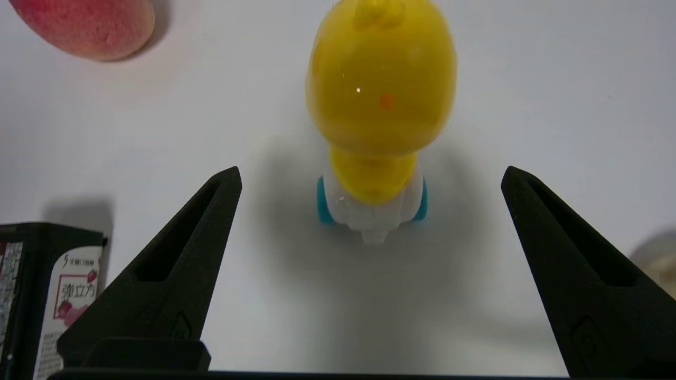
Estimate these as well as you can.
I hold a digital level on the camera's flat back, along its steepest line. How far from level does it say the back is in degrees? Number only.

17

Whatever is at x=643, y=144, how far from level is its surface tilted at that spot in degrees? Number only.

0

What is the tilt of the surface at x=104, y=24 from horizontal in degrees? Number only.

84

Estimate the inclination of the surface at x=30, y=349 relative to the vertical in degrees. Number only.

17

